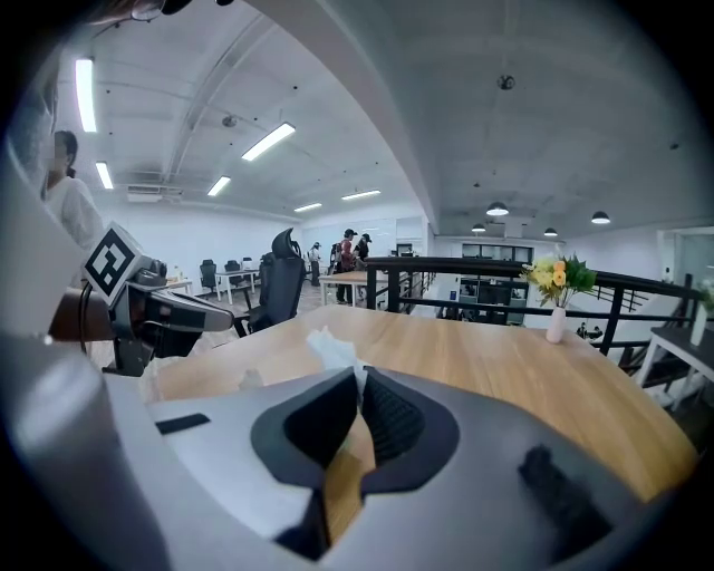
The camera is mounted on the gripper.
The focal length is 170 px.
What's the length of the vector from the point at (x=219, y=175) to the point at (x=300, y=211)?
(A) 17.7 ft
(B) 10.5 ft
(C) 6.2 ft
(B)
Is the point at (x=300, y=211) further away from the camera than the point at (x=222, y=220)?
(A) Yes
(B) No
(A)
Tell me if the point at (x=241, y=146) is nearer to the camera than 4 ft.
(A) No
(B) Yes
(A)
